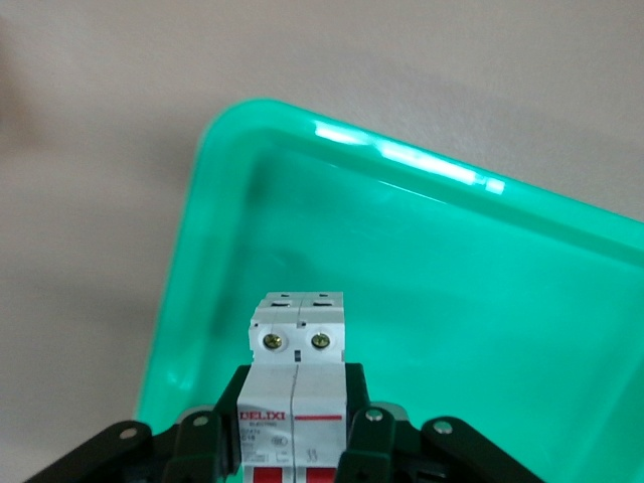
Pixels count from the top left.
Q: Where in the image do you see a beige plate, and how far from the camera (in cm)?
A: No beige plate in view, so I can't say.
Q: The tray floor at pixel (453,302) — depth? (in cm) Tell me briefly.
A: 25.1 cm or so.
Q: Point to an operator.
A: The camera can't see the operator from here.
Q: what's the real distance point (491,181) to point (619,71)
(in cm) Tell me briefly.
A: Around 10.0 cm, point to point.
